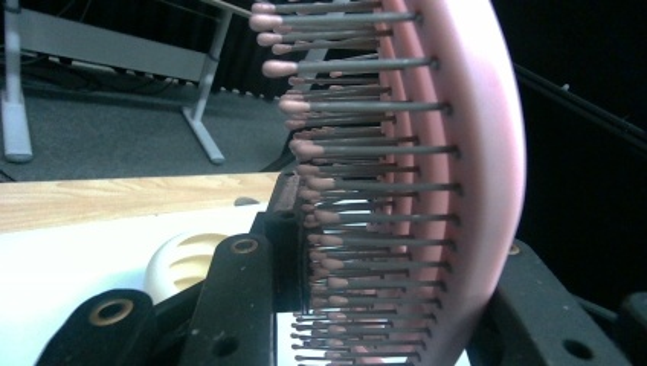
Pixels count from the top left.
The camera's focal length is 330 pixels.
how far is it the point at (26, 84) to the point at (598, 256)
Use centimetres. 226.4
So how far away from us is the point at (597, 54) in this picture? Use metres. 0.906
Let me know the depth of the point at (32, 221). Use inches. 13.6
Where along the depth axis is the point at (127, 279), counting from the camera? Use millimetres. 323
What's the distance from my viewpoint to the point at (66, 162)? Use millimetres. 1221
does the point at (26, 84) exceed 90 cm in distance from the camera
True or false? True.
